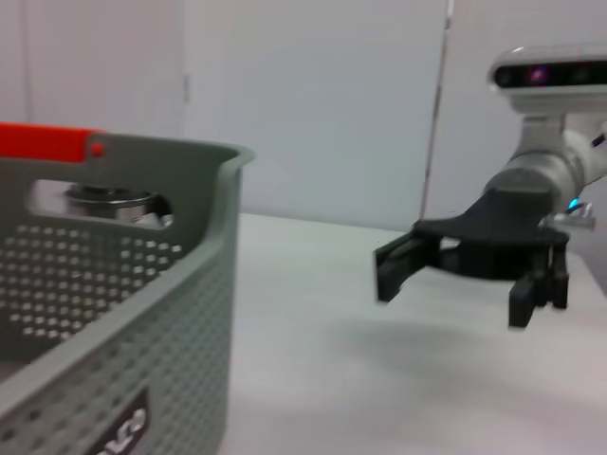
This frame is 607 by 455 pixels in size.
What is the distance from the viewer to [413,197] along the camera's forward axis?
2.849ft

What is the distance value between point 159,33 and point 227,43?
0.109 m

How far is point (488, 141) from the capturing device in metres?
0.819

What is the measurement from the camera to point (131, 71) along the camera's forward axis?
751 mm

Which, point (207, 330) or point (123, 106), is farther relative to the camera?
point (123, 106)

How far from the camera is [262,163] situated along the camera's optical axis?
0.921m

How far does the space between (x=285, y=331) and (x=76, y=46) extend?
381 mm

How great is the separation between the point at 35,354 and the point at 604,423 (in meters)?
0.429

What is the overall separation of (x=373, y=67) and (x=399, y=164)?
0.145 metres

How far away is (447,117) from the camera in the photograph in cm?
82.5

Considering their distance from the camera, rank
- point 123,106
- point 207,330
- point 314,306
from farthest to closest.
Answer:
point 123,106
point 314,306
point 207,330

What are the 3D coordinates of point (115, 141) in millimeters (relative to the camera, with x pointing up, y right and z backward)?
(61, -123, -393)

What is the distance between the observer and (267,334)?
54.1 cm

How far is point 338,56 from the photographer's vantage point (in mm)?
845

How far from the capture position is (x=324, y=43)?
2.772 feet

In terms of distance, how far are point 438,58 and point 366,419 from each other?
55.9 cm

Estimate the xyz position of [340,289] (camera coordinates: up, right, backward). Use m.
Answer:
(-0.066, 0.049, -0.652)

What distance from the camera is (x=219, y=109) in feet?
3.009

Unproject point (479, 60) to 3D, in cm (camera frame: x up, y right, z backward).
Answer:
(23.4, 24.8, -79.4)

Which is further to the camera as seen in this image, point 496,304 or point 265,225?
point 265,225

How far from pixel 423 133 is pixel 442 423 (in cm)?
51.0

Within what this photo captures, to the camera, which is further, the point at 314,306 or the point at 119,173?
the point at 314,306

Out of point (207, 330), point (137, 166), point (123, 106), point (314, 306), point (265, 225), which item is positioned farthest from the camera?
point (265, 225)
